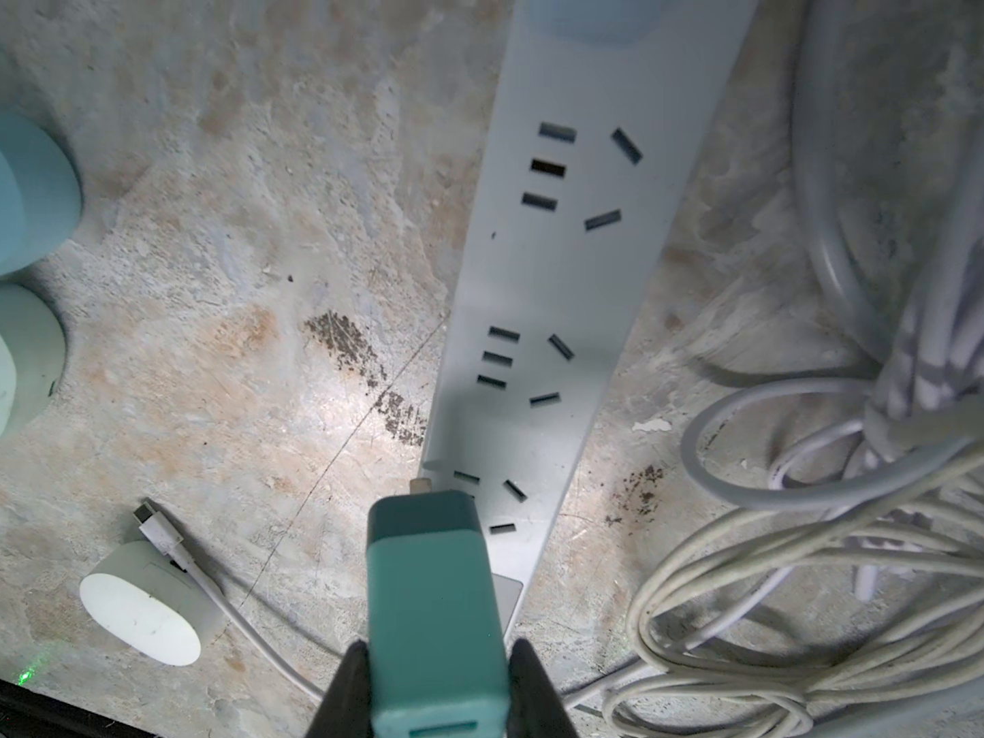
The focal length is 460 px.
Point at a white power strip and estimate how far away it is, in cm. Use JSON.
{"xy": [613, 72], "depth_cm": 8.9}
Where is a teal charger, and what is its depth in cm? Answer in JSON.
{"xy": [441, 699], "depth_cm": 7.7}
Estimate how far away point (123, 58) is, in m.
0.13
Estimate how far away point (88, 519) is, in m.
0.22
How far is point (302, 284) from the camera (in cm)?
14.9
